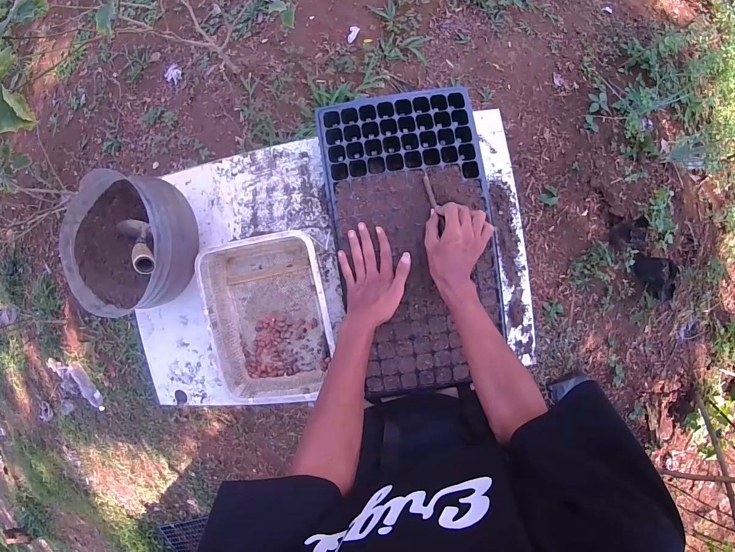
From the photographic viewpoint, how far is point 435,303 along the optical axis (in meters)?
0.64

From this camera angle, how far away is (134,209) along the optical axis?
58.3 centimetres

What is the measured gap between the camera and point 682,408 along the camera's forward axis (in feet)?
4.42

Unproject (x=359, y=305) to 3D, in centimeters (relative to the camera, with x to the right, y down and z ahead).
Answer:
(-1.3, 4.6, 57.4)

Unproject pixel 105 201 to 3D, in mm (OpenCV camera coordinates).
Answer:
(-486, -127, 559)

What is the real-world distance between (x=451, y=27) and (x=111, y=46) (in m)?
1.64

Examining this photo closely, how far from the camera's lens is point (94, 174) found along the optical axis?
0.48 m

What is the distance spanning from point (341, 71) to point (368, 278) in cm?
101.4

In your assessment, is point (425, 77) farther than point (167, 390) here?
Yes

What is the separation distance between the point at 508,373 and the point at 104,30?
75.0cm

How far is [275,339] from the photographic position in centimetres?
69.2

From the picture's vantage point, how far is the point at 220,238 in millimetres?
686

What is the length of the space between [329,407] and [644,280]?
57.21 inches

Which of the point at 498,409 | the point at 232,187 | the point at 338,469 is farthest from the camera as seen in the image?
the point at 232,187

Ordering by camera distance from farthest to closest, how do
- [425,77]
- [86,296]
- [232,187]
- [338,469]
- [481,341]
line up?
[425,77] > [232,187] > [86,296] > [481,341] > [338,469]

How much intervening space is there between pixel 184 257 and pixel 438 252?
0.43m

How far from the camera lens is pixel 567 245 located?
1316 mm

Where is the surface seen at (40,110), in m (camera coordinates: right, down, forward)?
(-2.018, -0.954, 1.452)

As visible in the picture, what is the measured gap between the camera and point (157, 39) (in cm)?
134.3

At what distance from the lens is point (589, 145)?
1222 mm

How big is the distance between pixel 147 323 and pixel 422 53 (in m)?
1.32

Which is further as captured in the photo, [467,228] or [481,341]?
[467,228]

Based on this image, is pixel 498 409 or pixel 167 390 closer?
pixel 498 409
